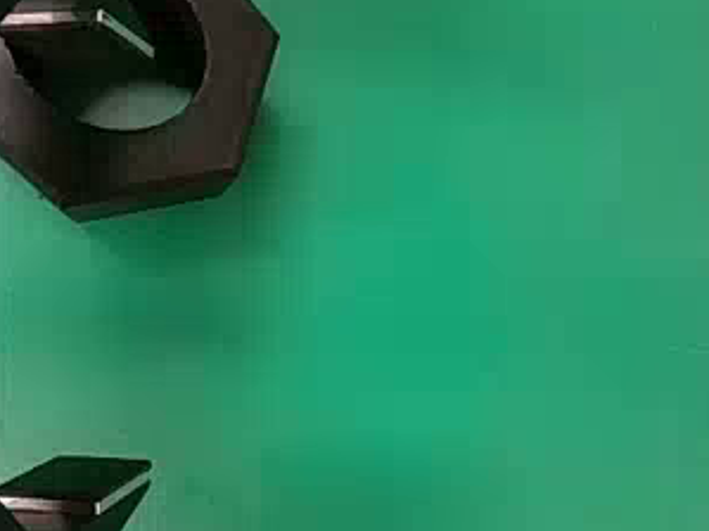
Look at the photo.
Query: Please verify whether the lens is less than 0.7 m from the spot at pixel 522,325.
Result: yes
Query: The spot at pixel 392,423 — depth? Answer in m.
Result: approx. 0.282 m
Query: If I'm looking through this camera, how far away is the spot at pixel 176,216? Answer in m.
Result: approx. 0.269 m
